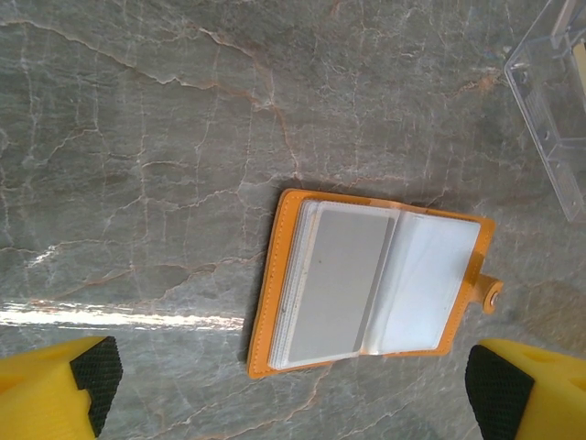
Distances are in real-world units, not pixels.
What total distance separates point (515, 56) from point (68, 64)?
25.9 cm

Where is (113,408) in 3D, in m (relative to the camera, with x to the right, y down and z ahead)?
(-0.082, 0.088, 0.167)

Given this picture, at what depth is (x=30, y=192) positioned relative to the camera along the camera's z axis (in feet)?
0.417

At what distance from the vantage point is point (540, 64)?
25.0 centimetres

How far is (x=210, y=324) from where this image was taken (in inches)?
7.07

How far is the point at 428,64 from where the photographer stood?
0.202 meters

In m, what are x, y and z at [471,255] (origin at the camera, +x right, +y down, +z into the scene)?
(0.121, 0.023, 0.237)

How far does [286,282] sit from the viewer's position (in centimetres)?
18.5

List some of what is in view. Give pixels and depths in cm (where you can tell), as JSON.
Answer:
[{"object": "holder", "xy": [264, 308], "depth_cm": 18.5}, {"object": "pale grey credit card", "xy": [340, 284], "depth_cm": 20.0}, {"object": "clear plastic case", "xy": [553, 110]}]

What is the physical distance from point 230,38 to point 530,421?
15.4 centimetres

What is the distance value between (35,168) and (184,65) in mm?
66

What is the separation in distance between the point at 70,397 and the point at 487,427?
96 millimetres

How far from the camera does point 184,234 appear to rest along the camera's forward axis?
0.160 metres

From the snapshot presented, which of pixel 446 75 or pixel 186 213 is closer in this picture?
pixel 186 213

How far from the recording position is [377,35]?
18.0cm

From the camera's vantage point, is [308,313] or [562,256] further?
[562,256]

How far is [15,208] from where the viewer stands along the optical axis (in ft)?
0.415

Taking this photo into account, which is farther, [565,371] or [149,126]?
[149,126]
